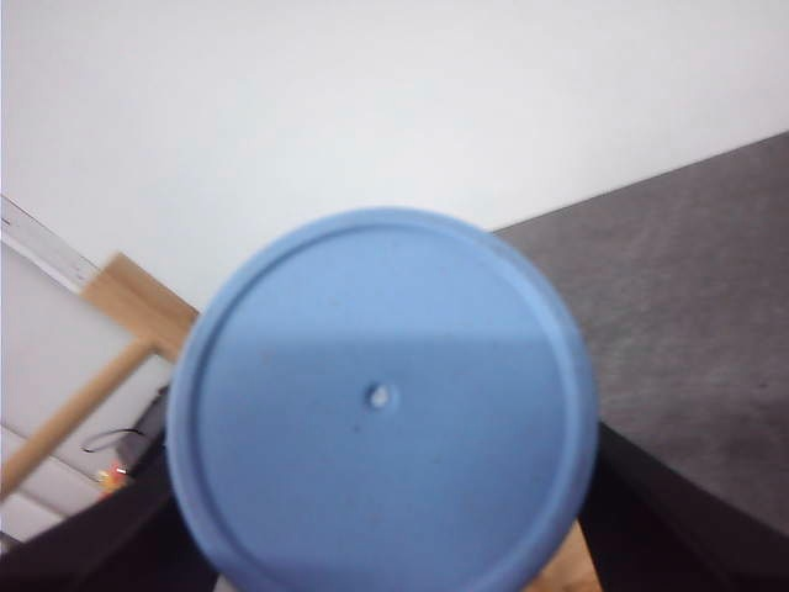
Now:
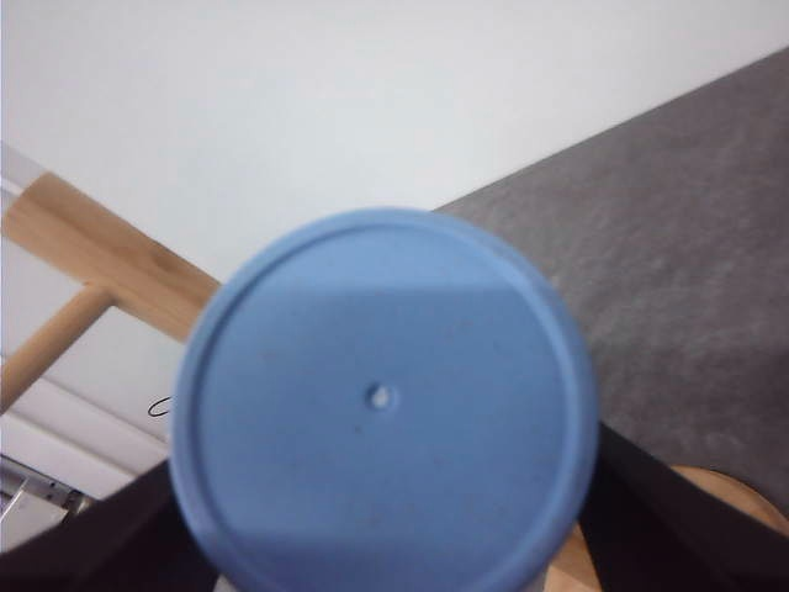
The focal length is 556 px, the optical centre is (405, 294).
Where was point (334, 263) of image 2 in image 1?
moved
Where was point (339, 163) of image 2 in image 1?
[307, 219]
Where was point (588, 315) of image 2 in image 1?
hidden
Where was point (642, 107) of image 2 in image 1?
[574, 196]
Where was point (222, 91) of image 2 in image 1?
[202, 148]
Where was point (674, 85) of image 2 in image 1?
[600, 180]
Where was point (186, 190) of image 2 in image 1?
[155, 233]
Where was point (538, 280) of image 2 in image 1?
moved
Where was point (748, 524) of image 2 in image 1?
on the gripper
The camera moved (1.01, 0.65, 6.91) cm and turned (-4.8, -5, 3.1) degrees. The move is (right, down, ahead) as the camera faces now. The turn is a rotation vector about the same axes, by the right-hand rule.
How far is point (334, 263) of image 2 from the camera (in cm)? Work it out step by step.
In image 1: it moved, so can't triangulate
Depth by eye: about 8.3 cm
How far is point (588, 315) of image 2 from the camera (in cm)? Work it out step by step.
In image 1: hidden, so can't triangulate
Depth by eye: about 48.5 cm
